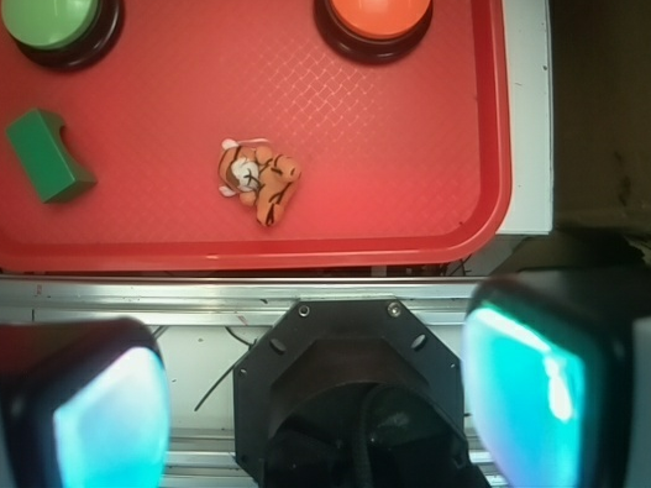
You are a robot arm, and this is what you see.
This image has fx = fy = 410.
wondering how long the block is

around 64 mm

Find the distance between the block and the camera.

around 264 mm

Looking at this photo, what's the depth of the tray?

around 288 mm

Estimate the distance between the camera and the green button.

around 261 mm

